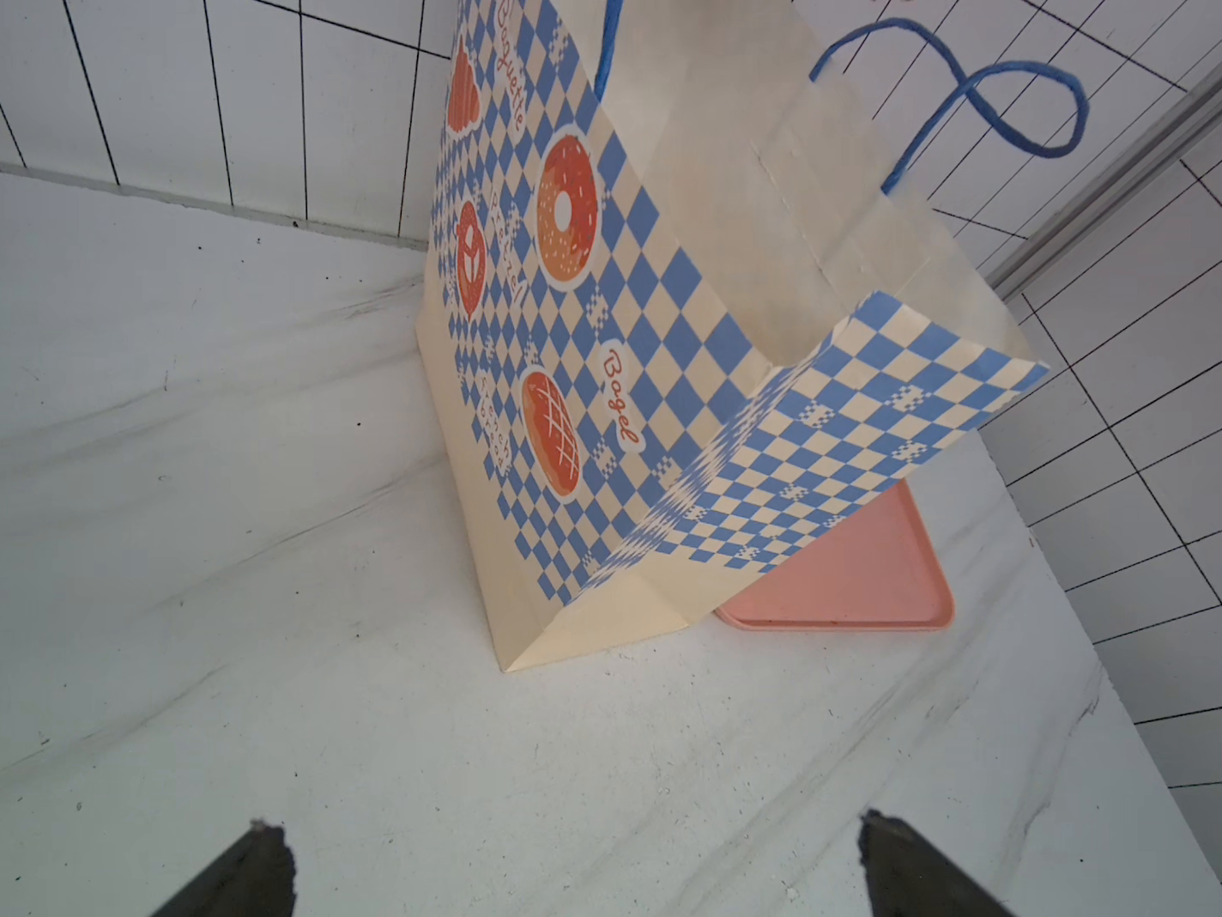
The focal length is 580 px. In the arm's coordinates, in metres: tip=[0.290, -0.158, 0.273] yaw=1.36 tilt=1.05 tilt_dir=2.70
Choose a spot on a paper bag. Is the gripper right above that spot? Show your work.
Paper bag: at (713, 334)
Going straight down, the gripper lands at: (376, 873)
Gap right in the image ~ 0.045 m
Gap up in the image ~ 0.119 m
Image right, in the arm's axes = (cos(yaw), sin(yaw)) = (cos(1.36), sin(1.36)) = (0.209, 0.978)
Image up, in the arm's axes = (-sin(yaw), cos(yaw)) = (-0.978, 0.209)
Move = gap right * image right + gap up * image up = 0.045 * (0.209, 0.978) + 0.119 * (-0.978, 0.209) = (-0.107, 0.069) m
Target = tip + move = (0.290, -0.158) + (-0.107, 0.069) = (0.183, -0.089) m
Length of the move = sqrt((-0.107)**2 + 0.069**2) = 0.127 m
Lined up (within 0.02 m)? 0.127 >= 0.02, so no
